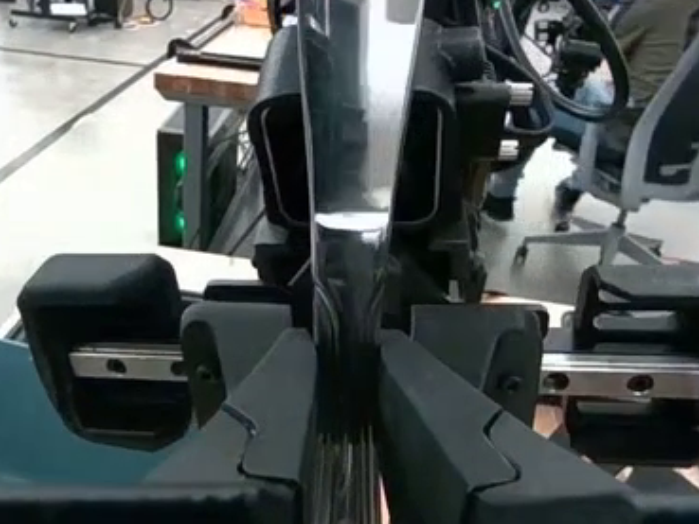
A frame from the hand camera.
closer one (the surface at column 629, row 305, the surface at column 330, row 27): The surface at column 330, row 27
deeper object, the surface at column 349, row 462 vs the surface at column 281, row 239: The surface at column 281, row 239
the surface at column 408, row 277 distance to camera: 6.7 inches
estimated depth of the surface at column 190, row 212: 82.7 inches
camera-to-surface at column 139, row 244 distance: 86.4 inches
